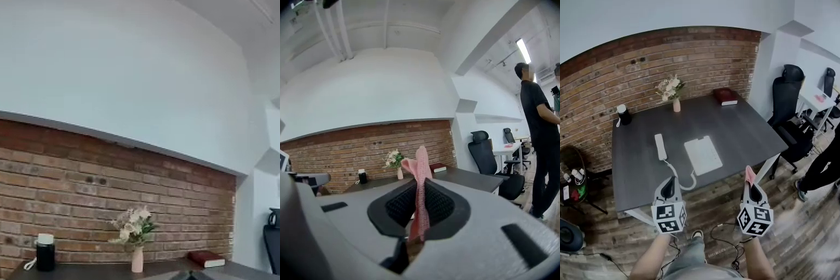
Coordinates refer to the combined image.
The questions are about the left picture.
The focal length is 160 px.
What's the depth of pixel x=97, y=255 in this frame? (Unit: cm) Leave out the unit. 73.4
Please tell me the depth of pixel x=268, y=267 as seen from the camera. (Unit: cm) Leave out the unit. 75.4
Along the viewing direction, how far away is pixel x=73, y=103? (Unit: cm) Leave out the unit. 85.7
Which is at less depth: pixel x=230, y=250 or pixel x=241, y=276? pixel x=241, y=276
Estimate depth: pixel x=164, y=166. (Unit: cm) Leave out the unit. 104.4
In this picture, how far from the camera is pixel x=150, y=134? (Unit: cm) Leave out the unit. 93.0
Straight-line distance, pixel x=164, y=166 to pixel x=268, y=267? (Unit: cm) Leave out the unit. 121.5
